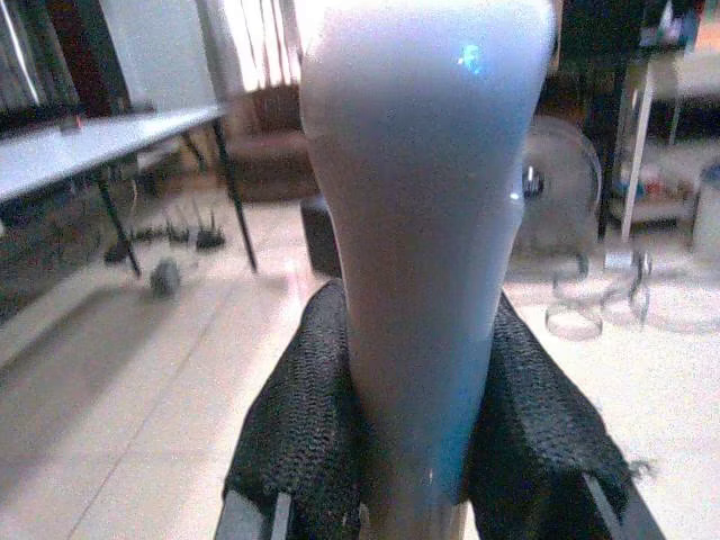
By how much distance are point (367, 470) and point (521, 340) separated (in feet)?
0.099

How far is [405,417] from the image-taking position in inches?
2.39

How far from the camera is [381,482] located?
6.8cm

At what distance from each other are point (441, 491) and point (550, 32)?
2.62 inches

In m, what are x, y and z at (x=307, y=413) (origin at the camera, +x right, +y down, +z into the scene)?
(-0.007, 0.017, 0.057)

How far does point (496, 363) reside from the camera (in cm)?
6.5

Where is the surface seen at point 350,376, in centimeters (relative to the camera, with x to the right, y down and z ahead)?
(-0.2, 1.4, 6.4)

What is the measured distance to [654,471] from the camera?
33.49 inches

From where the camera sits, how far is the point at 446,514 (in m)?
0.071

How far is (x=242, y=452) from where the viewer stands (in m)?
0.057

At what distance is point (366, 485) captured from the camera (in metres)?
0.070

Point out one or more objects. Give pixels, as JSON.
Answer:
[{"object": "round fan", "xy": [552, 186]}]

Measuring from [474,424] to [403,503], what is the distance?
17 mm

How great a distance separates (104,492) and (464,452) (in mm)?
1121

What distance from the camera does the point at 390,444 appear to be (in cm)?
6.4
